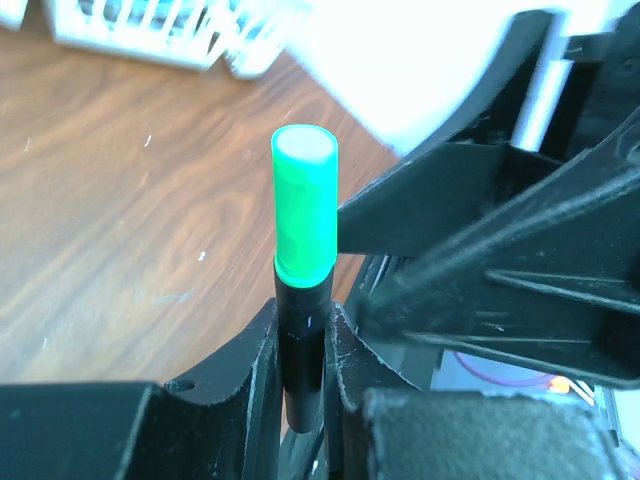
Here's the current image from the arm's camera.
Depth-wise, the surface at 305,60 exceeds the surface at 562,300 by 23 in.
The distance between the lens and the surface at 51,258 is 12 in.
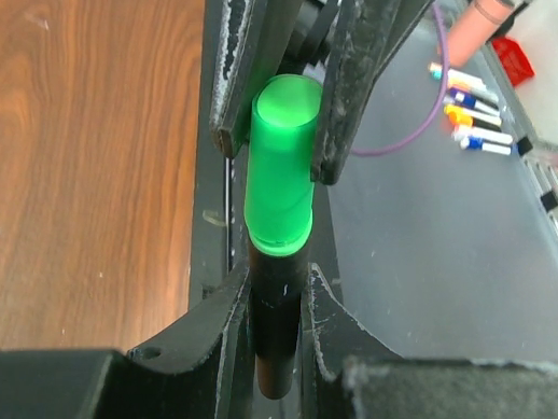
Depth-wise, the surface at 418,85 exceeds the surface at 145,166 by 11 in.
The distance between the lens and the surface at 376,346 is 3 in.
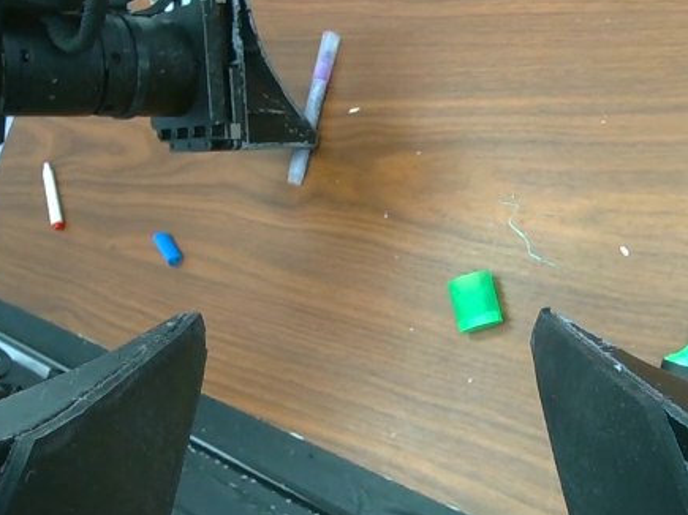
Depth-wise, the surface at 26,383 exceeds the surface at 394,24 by 5 in.
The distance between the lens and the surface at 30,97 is 12 in.
